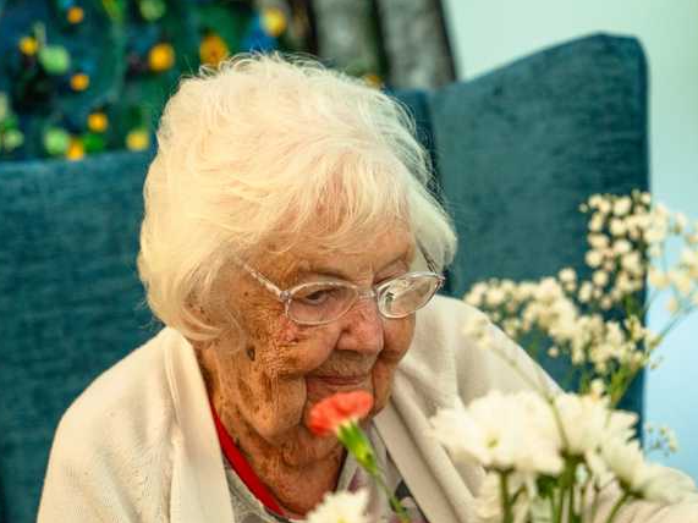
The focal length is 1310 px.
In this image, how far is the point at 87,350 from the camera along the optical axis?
1.84 m

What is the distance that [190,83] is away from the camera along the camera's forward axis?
4.60 feet

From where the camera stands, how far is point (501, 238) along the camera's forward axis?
193 cm

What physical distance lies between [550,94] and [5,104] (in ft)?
3.21

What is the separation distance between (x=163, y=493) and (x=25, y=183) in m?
0.68

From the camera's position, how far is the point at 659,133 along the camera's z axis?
2909mm

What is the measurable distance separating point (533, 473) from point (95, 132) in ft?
5.84

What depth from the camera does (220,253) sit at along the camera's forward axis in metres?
1.26

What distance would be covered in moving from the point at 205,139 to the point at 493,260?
735 mm

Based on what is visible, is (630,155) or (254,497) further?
(630,155)

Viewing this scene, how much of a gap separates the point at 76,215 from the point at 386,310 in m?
0.76

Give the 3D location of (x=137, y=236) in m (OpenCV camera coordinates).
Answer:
(-0.30, -0.04, 1.88)

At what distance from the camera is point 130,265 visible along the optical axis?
6.15ft

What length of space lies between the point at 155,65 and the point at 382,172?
1.24m

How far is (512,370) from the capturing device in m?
1.49

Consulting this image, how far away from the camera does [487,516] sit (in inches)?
30.4

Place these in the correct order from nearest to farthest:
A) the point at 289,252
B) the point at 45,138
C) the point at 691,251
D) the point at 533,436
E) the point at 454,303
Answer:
1. the point at 533,436
2. the point at 691,251
3. the point at 289,252
4. the point at 454,303
5. the point at 45,138

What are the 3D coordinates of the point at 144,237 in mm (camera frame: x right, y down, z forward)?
(-216, -25, 1385)

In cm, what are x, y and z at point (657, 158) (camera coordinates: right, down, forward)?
(69, -23, 291)

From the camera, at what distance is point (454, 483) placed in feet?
4.65

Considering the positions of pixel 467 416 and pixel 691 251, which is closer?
pixel 467 416

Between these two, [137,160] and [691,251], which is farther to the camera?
[137,160]

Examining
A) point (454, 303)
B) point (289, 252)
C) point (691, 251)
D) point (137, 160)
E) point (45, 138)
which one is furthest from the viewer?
point (45, 138)
